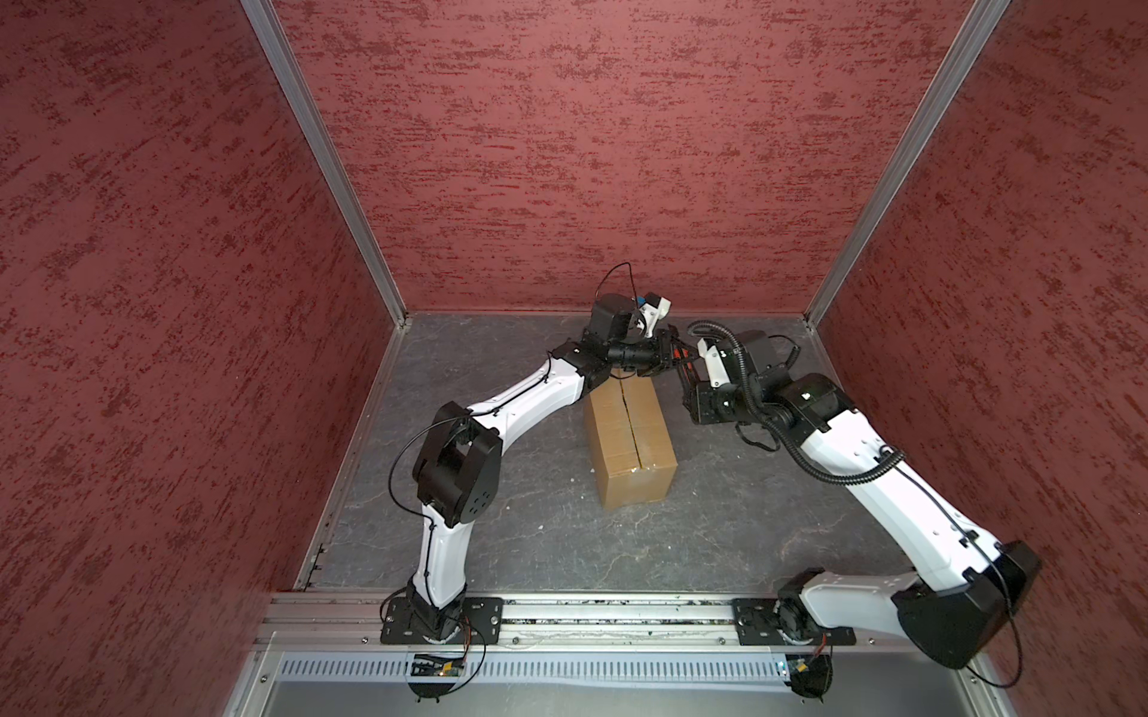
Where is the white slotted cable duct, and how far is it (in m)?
(394, 670), 0.715 m
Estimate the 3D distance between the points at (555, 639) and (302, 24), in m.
1.141
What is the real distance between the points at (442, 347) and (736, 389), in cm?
80.6
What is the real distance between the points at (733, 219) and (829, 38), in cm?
36.3
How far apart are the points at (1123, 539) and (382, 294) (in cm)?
144.4
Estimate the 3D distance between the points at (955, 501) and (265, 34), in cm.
146.3
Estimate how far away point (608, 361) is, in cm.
69.6
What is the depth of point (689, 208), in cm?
99.7
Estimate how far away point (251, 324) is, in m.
0.719
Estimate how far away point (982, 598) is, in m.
0.378
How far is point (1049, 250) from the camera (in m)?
0.634
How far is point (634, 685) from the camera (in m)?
0.703
